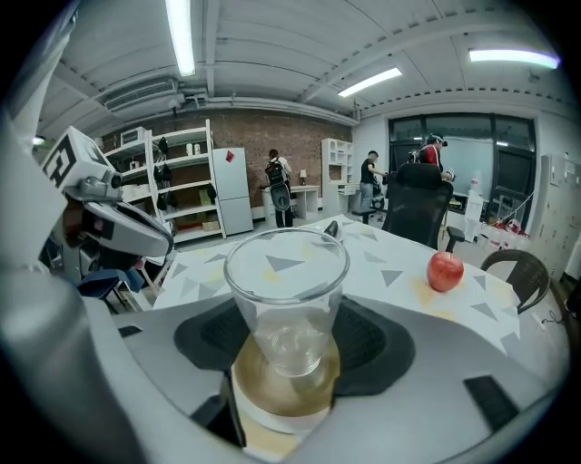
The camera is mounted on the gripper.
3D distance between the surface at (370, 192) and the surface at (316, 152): 5.8 ft
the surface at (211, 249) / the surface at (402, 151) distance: 14.1 ft
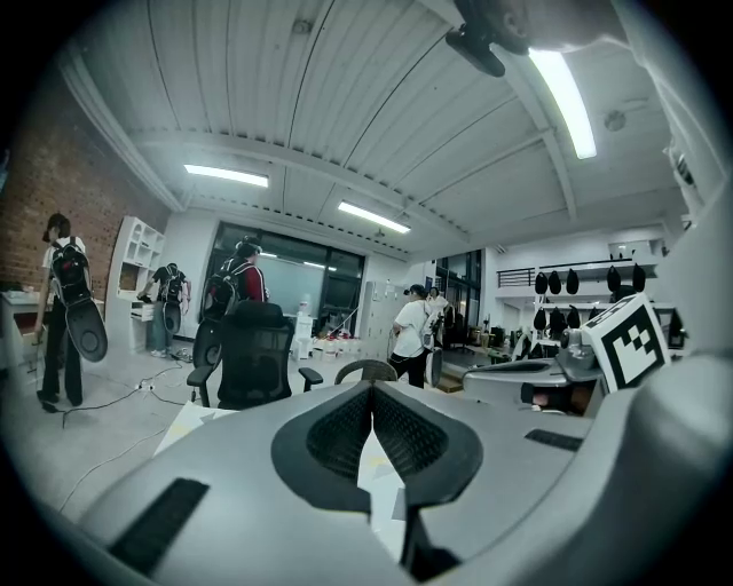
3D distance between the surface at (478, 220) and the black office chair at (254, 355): 11.4 ft
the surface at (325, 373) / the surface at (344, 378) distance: 4.5 ft
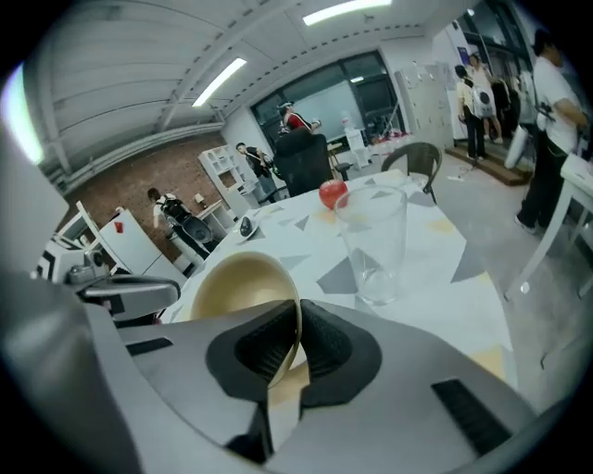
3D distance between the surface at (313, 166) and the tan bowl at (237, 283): 3.9 ft
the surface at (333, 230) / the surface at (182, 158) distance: 12.7 ft
